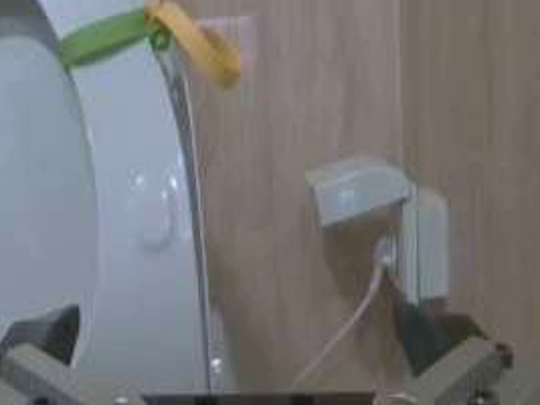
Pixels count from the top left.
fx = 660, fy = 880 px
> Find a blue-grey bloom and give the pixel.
I can't find the blue-grey bloom in this picture.
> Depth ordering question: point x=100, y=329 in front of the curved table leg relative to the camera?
I can't answer that: there isn't a curved table leg in the photo.
> Which one is deeper in the image, point x=354, y=59 or point x=502, y=65? Reply in plain English.
Point x=354, y=59, it's more distant.
> Point x=92, y=361 — depth? Roughly is fine. Reply in plain English.
Close to 21 in.
